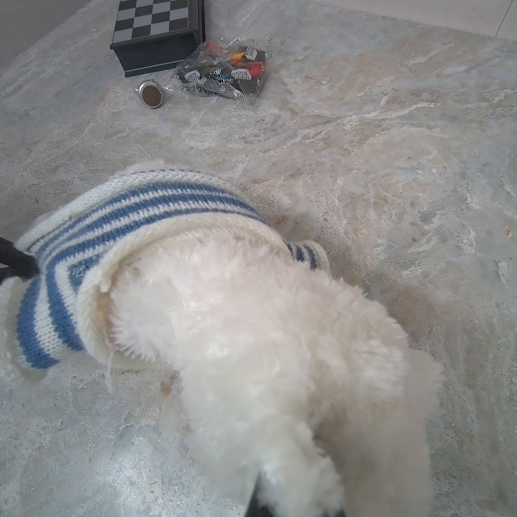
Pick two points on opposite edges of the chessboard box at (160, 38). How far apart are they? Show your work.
Physical span ~ 12.6 cm
Opposite edges: (113, 38), (204, 38)
Span in pixels = 204 - 113 = 91 px
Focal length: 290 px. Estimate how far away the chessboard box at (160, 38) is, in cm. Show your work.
Depth = focal length * physical span / span in pixels = 290 * 12.6 / 91 = 40.2 cm
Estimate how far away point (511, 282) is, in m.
0.259
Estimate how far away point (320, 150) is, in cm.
34.5
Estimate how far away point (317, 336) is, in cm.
10.0
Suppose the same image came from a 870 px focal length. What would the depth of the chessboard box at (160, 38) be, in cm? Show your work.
Depth = focal length * physical span / span in pixels = 870 * 12.6 / 91 = 120.5 cm
